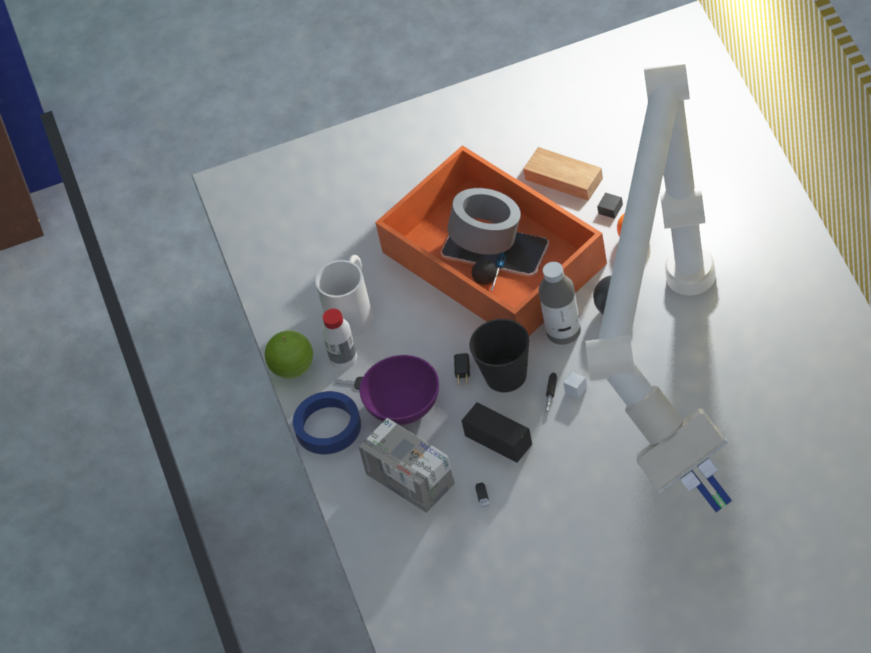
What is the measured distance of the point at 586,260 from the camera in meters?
4.768

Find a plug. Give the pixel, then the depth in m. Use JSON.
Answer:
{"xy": [551, 389], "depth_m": 4.669}

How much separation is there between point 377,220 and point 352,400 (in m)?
0.315

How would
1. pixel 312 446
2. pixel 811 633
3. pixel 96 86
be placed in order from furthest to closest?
pixel 96 86
pixel 312 446
pixel 811 633

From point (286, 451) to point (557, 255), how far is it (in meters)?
1.078

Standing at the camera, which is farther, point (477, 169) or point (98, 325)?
point (98, 325)

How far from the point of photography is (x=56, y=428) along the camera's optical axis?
5.861 meters

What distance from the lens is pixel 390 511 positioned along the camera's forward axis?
4.588m

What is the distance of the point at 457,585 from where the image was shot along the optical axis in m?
4.491

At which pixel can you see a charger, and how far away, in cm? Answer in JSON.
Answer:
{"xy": [461, 366], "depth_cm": 471.5}

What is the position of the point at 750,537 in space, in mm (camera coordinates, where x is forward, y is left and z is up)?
(4471, -455, -305)

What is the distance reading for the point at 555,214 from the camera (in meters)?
4.820

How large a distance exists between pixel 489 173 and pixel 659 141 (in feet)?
1.471

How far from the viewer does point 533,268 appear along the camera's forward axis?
4.822 meters

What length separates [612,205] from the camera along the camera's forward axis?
486.7cm

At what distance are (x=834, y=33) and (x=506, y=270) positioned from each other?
0.732m

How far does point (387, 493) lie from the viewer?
4610mm

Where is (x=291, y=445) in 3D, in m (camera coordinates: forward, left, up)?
(5.759, 0.268, -0.221)

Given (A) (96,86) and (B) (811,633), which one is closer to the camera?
(B) (811,633)
